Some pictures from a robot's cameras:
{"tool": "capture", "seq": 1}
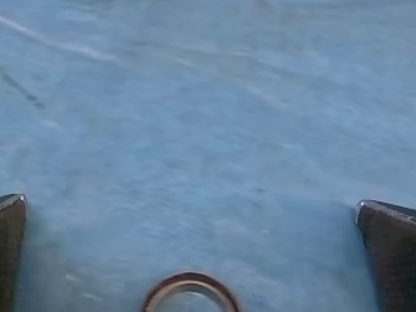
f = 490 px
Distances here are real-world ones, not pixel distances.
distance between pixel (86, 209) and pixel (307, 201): 0.051 meters.
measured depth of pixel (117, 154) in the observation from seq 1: 0.117 meters.
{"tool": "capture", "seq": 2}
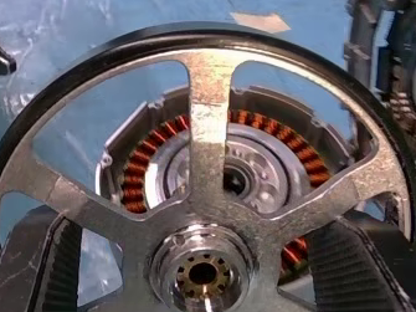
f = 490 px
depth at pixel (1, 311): 0.063 meters.
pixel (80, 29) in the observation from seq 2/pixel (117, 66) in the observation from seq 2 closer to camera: Pixel (117, 66) in the observation from seq 2.
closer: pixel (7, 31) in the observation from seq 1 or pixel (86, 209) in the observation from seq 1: Pixel (86, 209) in the observation from seq 1.
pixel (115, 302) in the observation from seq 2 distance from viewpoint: 0.095 meters.
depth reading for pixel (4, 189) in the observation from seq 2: 0.086 meters.
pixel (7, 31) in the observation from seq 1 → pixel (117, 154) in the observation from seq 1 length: 0.053 meters.
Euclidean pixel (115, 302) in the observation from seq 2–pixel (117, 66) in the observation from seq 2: 0.046 meters.
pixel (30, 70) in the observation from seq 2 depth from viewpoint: 0.256 meters.
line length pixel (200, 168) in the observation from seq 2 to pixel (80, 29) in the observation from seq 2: 0.220 meters.
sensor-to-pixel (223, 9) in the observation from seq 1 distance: 0.153 meters.
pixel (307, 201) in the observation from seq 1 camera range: 0.117 meters.
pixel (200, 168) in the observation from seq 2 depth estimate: 0.089 meters.
